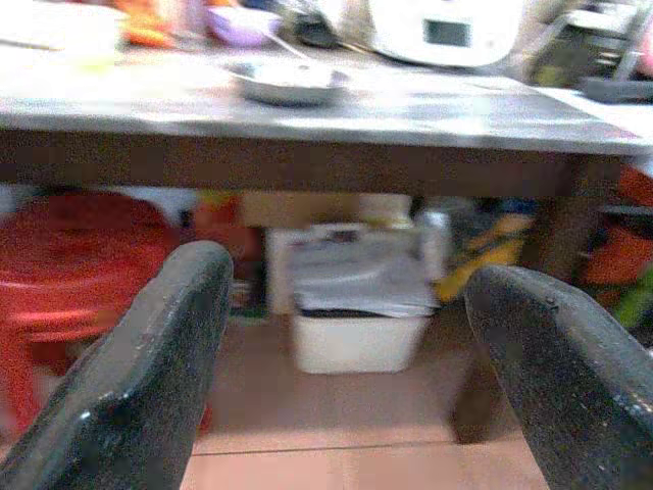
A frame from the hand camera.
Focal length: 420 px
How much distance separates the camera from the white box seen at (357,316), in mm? 927 mm.
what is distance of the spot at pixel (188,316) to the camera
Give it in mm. 71 mm.
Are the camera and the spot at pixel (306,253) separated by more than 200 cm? No.
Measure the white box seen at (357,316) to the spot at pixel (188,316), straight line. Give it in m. 0.873 m.
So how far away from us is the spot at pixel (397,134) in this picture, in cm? 45.3 cm.
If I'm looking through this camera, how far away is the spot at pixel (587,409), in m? 0.064 m.
